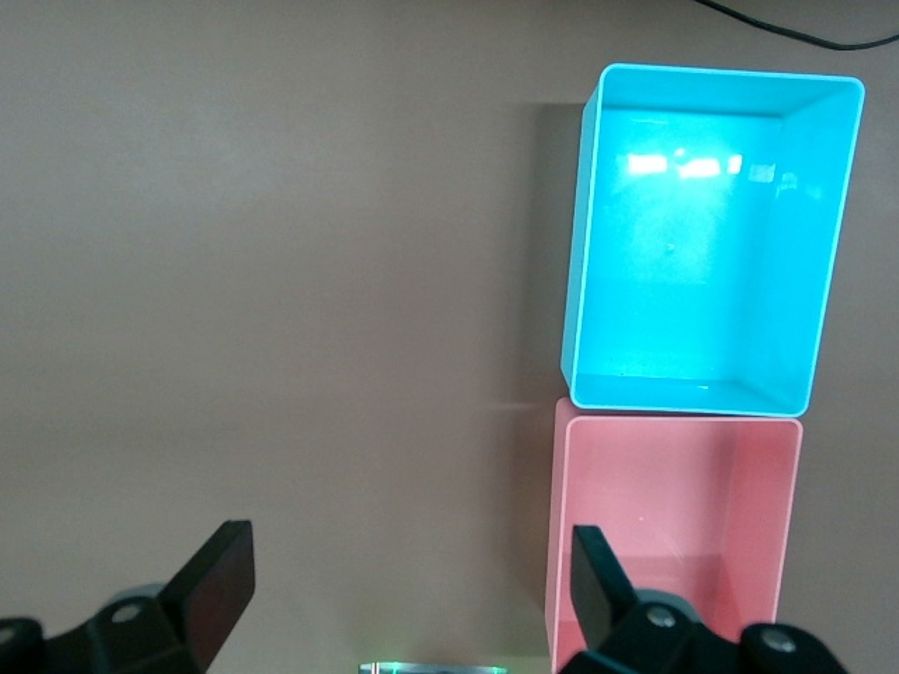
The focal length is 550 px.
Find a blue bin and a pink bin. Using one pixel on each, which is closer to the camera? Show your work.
Blue bin: pixel (712, 172), depth ~ 59.9 cm
Pink bin: pixel (688, 494), depth ~ 66.4 cm
Depths: 59.9 < 66.4
Answer: blue bin
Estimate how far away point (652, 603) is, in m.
0.110
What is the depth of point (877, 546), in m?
0.678
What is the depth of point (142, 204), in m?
0.597
